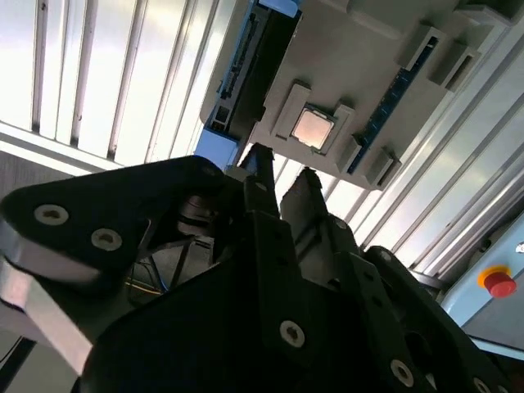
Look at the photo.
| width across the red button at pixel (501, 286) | 0.031 meters. |
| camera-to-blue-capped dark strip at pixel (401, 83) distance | 0.284 meters. |
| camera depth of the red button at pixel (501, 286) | 0.366 meters. |
